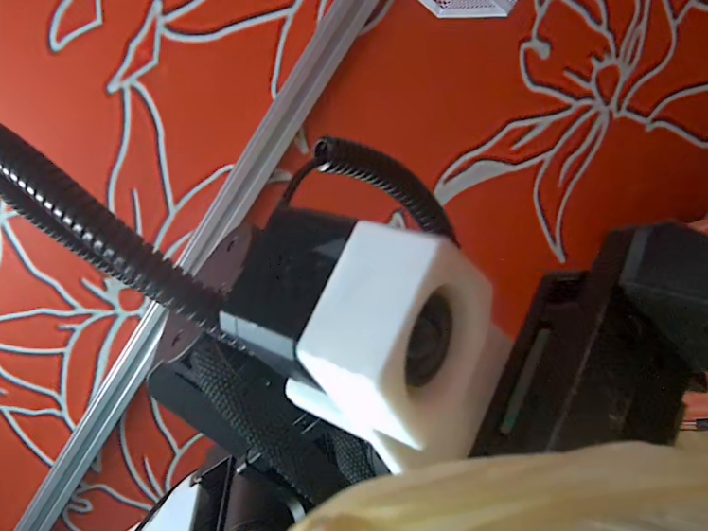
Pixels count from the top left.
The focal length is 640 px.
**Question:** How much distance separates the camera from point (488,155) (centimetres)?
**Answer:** around 69.3cm

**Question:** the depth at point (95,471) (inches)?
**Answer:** around 27.5in

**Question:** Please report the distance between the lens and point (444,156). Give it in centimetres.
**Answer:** around 68.2cm

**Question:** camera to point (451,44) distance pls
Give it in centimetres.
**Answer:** around 64.8cm

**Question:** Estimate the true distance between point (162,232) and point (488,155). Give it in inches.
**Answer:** around 13.8in

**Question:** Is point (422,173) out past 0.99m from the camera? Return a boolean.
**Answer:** false

